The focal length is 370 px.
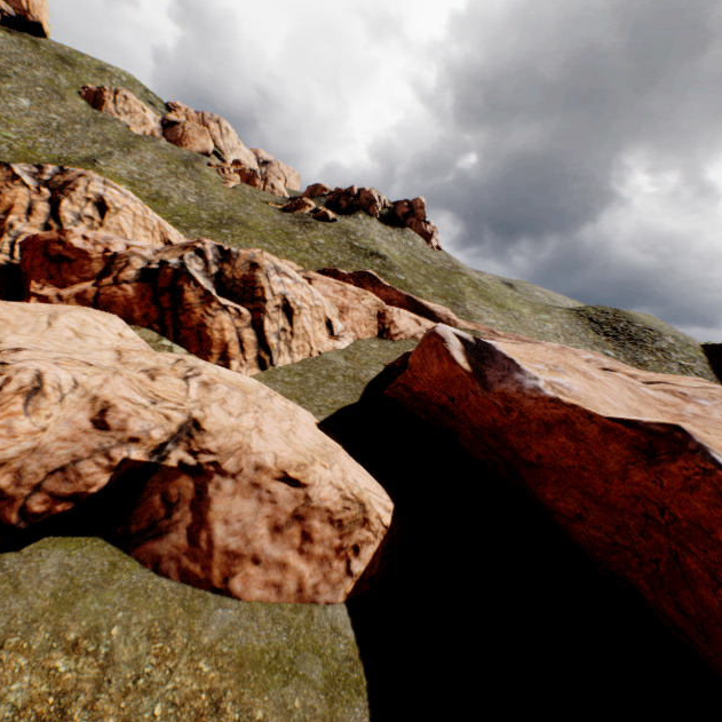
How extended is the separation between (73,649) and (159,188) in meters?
59.7

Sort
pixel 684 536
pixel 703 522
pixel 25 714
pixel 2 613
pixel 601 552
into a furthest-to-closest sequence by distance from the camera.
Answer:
pixel 601 552, pixel 684 536, pixel 703 522, pixel 2 613, pixel 25 714

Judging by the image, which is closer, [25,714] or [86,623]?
[25,714]

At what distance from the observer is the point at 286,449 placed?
1281 cm

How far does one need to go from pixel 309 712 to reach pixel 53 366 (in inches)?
480

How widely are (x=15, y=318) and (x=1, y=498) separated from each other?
9554mm

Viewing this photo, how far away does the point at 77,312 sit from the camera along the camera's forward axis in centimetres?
1737

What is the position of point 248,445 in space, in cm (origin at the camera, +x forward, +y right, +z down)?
(1229, -378, 284)

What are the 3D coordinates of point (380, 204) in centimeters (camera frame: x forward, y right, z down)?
(7307, 381, -3134)

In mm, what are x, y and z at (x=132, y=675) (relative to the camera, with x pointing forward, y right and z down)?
(8314, -5204, 7139)

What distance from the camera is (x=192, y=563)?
1055 cm

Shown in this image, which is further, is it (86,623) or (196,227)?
(196,227)

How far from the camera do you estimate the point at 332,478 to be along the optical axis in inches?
492

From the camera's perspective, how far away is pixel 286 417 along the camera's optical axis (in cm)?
1571

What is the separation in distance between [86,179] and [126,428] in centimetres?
2678

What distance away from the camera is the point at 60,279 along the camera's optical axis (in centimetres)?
2023

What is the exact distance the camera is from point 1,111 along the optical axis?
175 feet

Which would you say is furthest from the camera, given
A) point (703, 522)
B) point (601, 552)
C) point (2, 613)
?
point (601, 552)

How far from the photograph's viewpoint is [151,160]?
60935mm

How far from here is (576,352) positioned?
123 feet

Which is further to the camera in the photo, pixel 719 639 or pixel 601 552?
pixel 601 552

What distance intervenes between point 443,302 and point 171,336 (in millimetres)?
32366

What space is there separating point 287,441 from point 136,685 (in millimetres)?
7130
